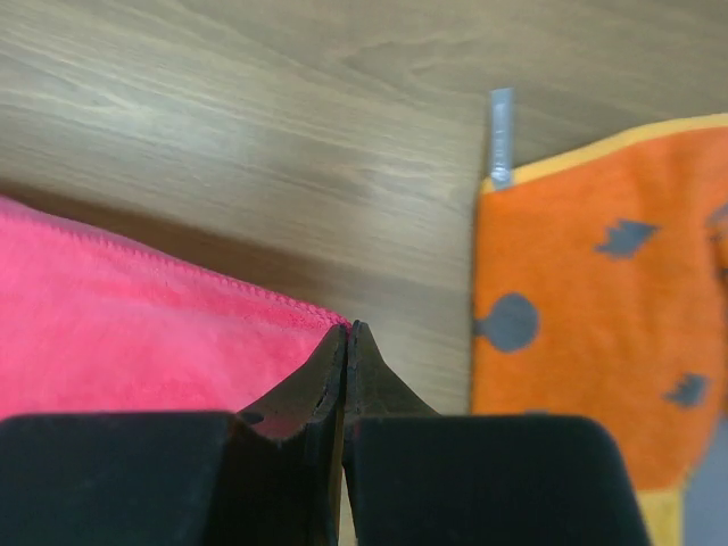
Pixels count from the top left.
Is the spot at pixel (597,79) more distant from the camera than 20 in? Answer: No.
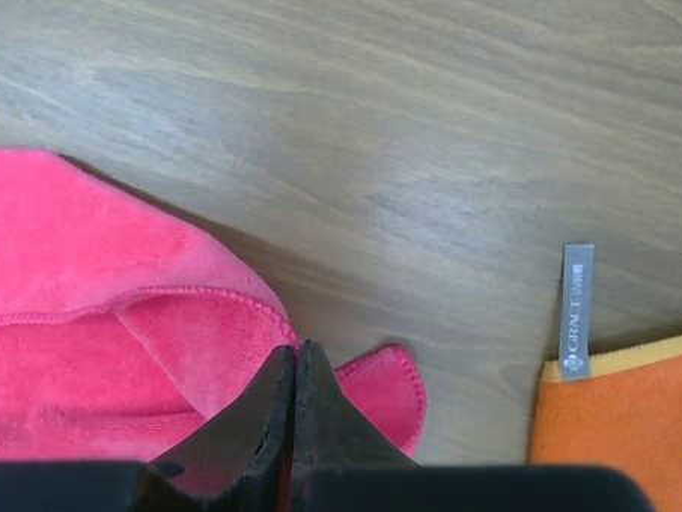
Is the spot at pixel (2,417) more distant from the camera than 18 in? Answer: No.
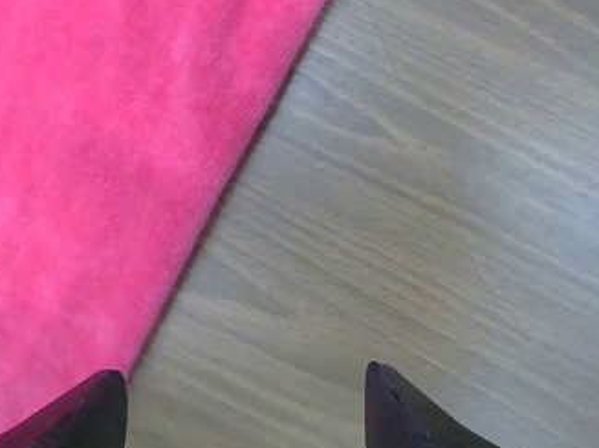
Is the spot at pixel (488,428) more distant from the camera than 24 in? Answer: No.
